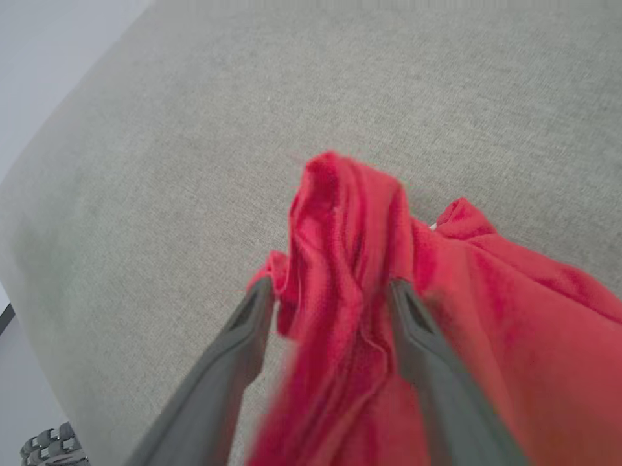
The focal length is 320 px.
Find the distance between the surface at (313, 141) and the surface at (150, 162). About 14.7 centimeters, straight-line.
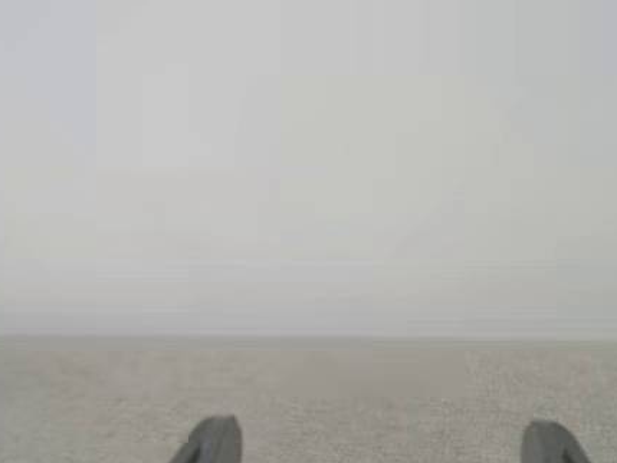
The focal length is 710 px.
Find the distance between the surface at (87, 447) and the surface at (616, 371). About 27.8 centimeters, straight-line.
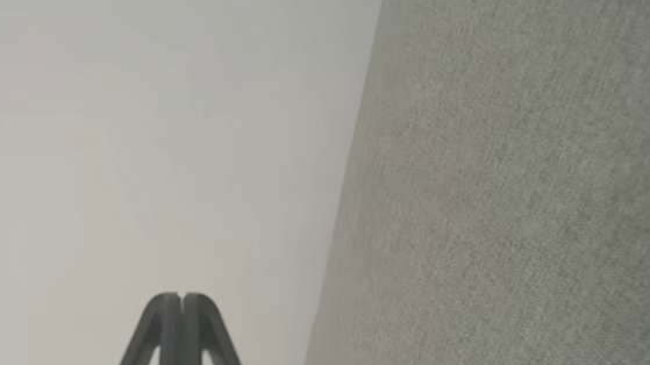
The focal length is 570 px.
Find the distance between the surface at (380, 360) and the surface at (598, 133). About 19.6 centimeters, straight-line.
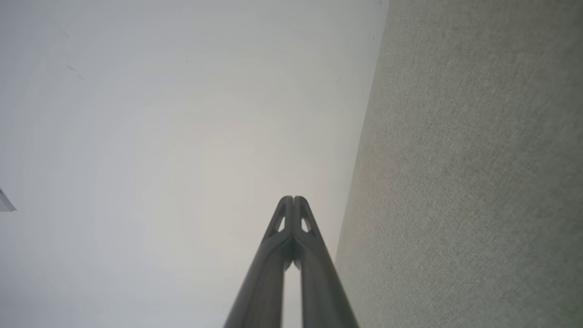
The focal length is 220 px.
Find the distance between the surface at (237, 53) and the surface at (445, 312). About 50.0 centimeters, straight-line.
